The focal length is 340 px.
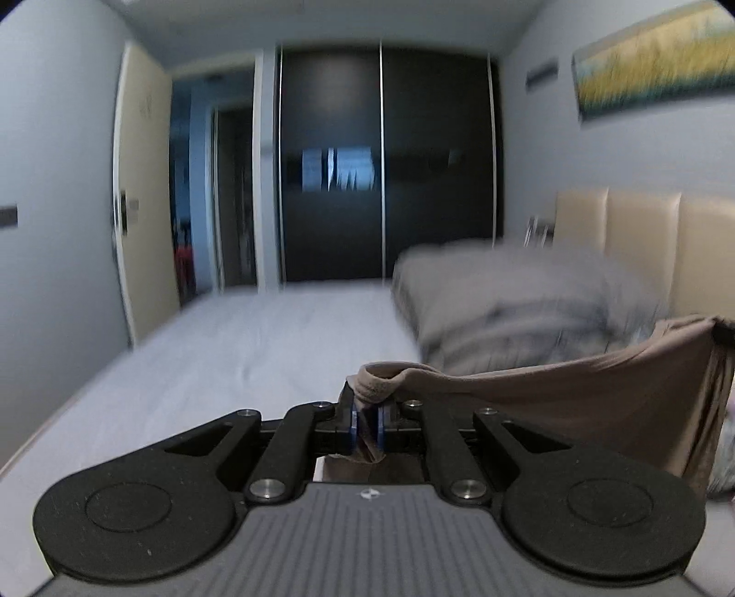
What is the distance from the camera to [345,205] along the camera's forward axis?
98.14 inches

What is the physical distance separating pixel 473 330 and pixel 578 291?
1.248ft

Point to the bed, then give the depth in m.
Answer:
[239, 368], 0.823 m

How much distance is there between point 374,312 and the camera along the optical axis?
1.255 metres

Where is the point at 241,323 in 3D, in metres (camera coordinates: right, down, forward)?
(-0.452, 0.055, 1.149)

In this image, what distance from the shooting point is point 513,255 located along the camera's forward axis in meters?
1.158

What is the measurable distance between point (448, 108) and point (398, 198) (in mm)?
858

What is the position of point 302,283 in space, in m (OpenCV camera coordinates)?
(-0.522, -0.192, 2.629)

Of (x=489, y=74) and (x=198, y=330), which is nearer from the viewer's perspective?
(x=198, y=330)

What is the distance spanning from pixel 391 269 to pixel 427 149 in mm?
982

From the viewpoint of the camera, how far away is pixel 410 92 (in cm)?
227.6

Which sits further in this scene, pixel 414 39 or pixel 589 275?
pixel 414 39

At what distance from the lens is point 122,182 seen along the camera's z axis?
1.611 metres

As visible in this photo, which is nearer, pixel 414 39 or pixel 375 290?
pixel 375 290

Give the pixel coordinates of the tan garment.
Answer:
(597, 395)

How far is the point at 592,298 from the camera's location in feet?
2.836

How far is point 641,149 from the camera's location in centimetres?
109.1

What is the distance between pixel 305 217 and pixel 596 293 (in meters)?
2.096

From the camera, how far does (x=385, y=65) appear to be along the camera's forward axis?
2.198 metres
